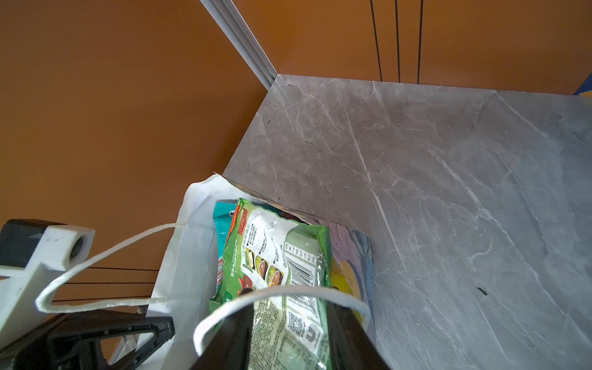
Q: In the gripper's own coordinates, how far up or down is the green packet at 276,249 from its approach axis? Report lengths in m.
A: Down: 0.026 m.
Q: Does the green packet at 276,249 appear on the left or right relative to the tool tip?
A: Left.
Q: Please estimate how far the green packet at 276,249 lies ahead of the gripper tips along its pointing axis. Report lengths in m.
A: 0.056 m.
